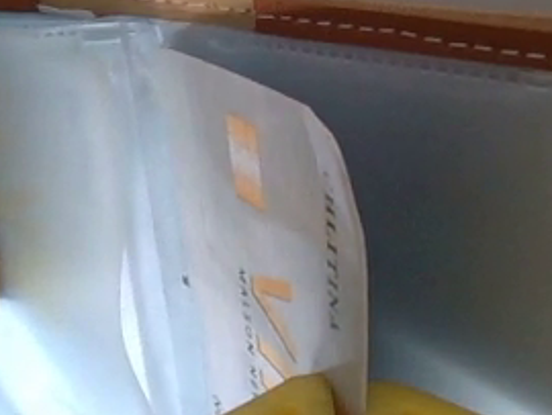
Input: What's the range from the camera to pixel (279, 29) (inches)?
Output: Maybe 4.2 inches.
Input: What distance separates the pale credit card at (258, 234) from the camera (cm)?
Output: Maybe 10.8 centimeters.
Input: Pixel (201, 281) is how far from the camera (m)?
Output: Roughly 0.124 meters.
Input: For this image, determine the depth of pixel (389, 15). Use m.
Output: Its depth is about 0.099 meters.
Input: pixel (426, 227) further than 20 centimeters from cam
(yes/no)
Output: No.
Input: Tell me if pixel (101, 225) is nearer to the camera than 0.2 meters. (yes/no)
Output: Yes.
